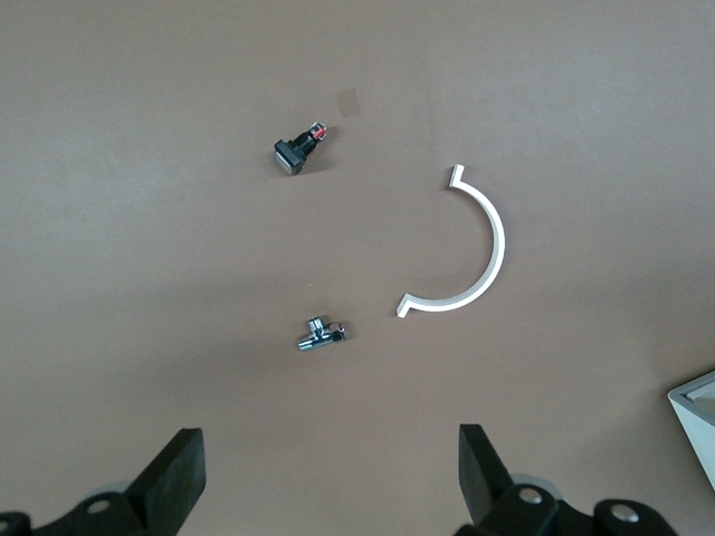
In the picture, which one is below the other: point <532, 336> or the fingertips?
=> The fingertips.
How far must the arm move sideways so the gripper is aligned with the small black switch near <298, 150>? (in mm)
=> Left: 59 millimetres.
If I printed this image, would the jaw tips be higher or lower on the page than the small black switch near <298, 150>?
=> Lower.
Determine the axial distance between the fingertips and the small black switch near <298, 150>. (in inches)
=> 13.0 inches.
